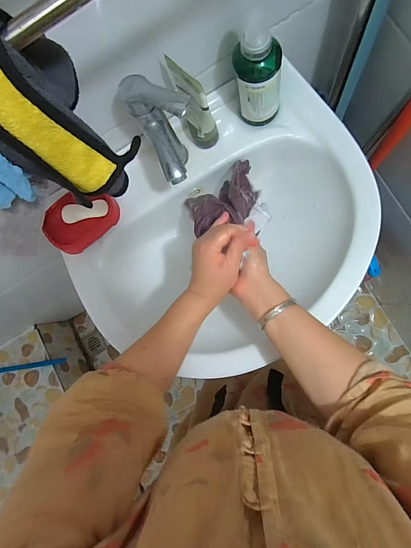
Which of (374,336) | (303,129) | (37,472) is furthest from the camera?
(374,336)

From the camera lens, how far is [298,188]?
0.611 meters

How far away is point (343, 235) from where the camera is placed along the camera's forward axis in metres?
0.549

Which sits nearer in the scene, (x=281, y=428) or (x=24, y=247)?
(x=281, y=428)

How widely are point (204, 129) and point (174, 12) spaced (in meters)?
0.159

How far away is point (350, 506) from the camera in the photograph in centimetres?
21.2

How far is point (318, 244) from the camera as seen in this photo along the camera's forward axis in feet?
1.954

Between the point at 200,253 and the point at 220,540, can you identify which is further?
the point at 200,253

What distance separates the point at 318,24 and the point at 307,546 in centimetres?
71.2

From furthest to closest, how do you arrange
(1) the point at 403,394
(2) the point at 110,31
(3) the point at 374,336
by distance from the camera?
(3) the point at 374,336 > (2) the point at 110,31 > (1) the point at 403,394

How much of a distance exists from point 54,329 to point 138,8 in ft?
4.182

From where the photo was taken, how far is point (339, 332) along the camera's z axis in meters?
1.299

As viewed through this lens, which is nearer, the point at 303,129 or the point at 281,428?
the point at 281,428

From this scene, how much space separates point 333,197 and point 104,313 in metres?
0.471

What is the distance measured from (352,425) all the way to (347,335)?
107.0cm

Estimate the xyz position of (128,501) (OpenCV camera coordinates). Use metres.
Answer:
(-0.061, 0.182, 0.257)

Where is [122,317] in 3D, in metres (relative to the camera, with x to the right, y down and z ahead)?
(-0.157, 0.082, 0.610)

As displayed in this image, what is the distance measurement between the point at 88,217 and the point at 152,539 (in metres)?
0.501

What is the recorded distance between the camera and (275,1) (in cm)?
46.2

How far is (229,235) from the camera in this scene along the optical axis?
0.409m

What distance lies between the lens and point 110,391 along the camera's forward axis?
0.356 metres

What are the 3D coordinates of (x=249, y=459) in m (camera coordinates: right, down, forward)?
(0.041, 0.167, 0.282)

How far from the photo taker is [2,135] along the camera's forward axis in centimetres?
24.9
